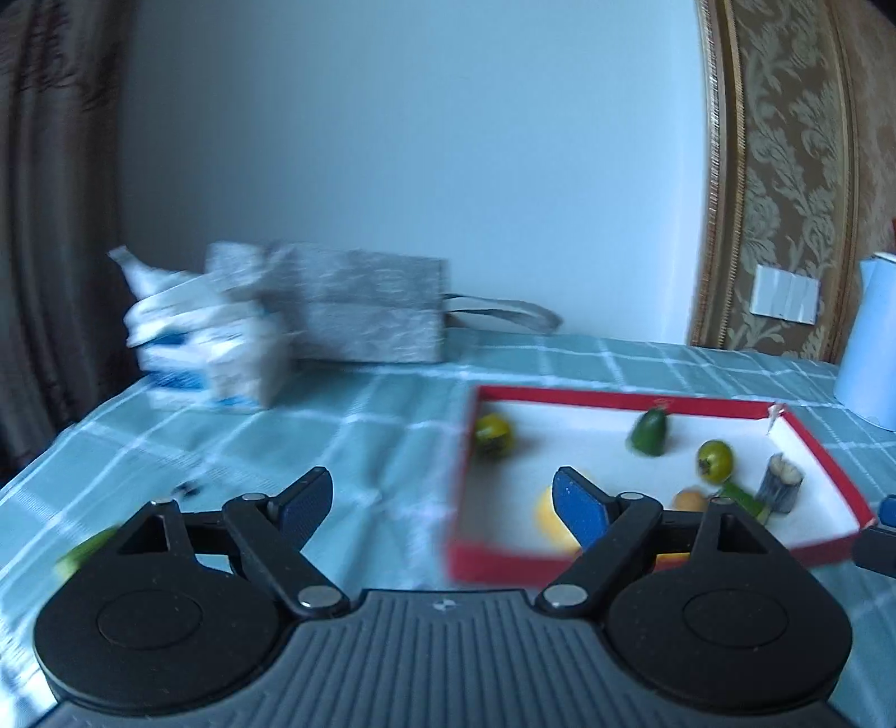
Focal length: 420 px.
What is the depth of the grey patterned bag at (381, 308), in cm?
45.8
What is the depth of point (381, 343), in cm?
46.2
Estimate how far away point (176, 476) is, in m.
0.268
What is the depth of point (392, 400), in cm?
39.6
